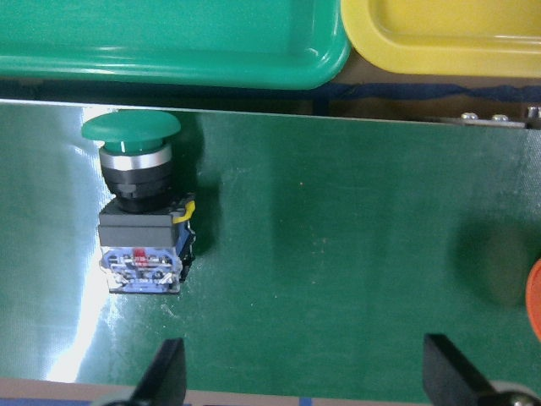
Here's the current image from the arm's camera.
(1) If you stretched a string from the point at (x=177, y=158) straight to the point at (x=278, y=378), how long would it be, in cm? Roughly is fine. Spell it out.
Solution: thirteen centimetres
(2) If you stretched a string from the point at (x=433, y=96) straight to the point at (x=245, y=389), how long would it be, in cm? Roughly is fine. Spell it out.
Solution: twenty centimetres
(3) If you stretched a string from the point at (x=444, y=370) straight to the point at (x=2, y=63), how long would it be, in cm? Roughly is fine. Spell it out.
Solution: twenty-six centimetres
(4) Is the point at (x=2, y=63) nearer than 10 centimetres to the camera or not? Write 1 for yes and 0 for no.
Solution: 0
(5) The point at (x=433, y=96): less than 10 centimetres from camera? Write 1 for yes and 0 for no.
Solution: 0
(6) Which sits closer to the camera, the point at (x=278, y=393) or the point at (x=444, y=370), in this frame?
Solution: the point at (x=444, y=370)
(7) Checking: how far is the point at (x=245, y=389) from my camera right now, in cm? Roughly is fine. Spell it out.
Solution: twenty-one centimetres
